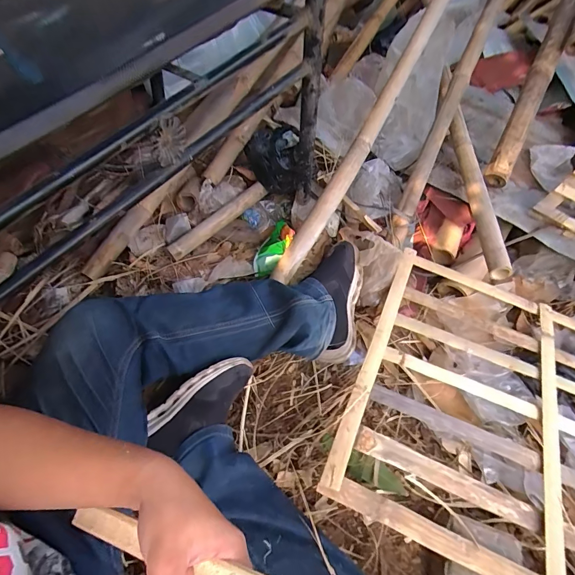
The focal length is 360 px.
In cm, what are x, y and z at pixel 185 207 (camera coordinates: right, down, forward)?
(-24.5, -19.3, 86.9)

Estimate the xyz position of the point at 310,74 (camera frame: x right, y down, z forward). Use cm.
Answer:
(4.1, -38.2, 64.8)

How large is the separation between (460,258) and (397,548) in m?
0.600

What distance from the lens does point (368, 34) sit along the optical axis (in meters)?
1.359

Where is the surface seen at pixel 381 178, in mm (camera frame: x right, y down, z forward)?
(232, -271, 895)

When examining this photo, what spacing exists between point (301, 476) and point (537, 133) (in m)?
1.114

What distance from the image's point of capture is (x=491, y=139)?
106.2cm

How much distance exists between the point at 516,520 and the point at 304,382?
372 mm

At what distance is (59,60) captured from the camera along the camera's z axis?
47.2 cm

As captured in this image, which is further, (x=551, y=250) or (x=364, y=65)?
(x=364, y=65)

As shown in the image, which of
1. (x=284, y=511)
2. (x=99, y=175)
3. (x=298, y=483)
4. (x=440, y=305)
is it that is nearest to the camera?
(x=284, y=511)

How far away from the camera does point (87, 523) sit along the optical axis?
1.138 feet

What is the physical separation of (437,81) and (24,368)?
128.5cm

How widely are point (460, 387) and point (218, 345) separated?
43.0 cm

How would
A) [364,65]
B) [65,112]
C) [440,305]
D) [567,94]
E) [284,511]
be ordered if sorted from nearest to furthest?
[65,112], [284,511], [440,305], [567,94], [364,65]

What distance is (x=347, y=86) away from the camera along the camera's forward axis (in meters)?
1.028

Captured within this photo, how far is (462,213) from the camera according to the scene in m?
0.887

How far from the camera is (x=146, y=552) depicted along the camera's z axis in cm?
27.0

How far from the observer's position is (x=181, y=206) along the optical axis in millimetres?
869

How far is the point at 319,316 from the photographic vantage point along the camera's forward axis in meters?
0.672

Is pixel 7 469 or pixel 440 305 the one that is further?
pixel 440 305

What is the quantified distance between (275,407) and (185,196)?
520 mm

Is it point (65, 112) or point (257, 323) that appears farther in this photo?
point (257, 323)
